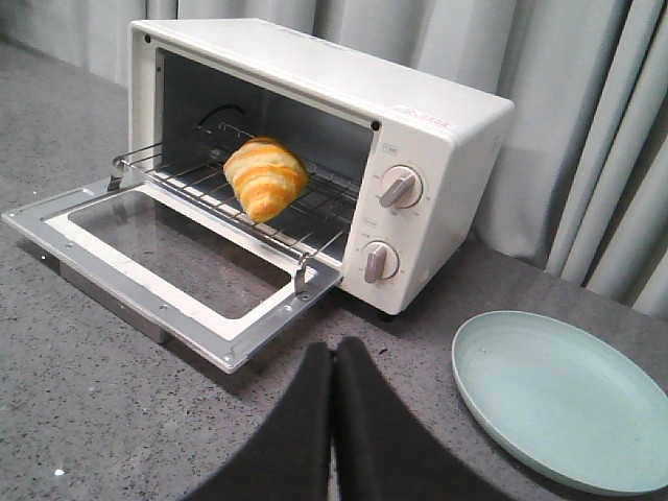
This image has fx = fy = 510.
Q: Tell me how far into the scene pixel <221, 233> sits, measured from the camera.
A. 25.1 centimeters B. 53.1 centimeters
A: B
Q: Next, the distance between pixel <221, 233> and pixel <376, 106>.
A. 54.4 centimeters B. 21.4 centimeters C. 34.1 centimeters D. 86.8 centimeters
A: B
Q: If you stretched a string from pixel <539, 147> straight to pixel <524, 395>, how long would it be?
A. 62.7 centimeters B. 8.8 centimeters C. 16.9 centimeters D. 32.5 centimeters
A: D
Q: Range to pixel <524, 395>?
A. 45.8 centimeters B. 119.0 centimeters C. 73.8 centimeters
A: A
